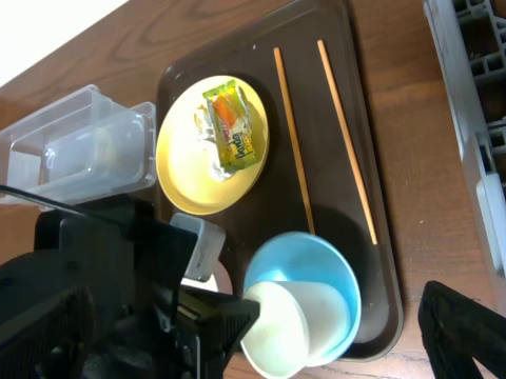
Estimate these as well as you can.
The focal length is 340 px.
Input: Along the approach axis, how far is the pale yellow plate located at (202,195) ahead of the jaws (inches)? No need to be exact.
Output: 13in along the approach axis.
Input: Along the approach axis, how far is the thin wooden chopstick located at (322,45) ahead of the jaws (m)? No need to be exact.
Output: That'd be 0.36m.
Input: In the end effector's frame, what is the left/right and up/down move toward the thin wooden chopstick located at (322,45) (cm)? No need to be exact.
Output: Move the gripper 8cm right and 6cm up.
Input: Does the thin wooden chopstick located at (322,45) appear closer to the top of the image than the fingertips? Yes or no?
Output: Yes.
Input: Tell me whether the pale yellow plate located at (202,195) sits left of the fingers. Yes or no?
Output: yes
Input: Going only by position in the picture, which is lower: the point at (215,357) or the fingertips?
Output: In the picture, the point at (215,357) appears lower than the fingertips.
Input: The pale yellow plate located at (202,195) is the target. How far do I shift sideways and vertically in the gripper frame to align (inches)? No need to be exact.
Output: It's 3in left and 5in down.
